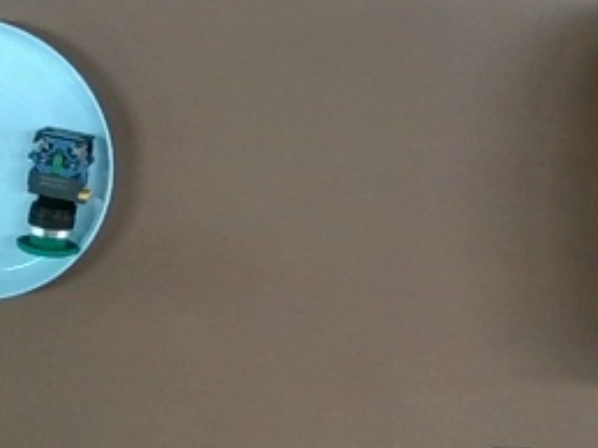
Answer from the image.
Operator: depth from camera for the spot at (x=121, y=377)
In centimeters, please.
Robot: approximately 61.9 cm
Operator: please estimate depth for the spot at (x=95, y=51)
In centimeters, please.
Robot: approximately 55.9 cm
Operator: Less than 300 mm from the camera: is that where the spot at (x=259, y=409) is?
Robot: no
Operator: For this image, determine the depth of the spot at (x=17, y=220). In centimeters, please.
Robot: approximately 58.7 cm
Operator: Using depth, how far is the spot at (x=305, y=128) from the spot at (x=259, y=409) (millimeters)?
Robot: approximately 197 mm
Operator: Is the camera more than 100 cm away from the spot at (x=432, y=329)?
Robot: no
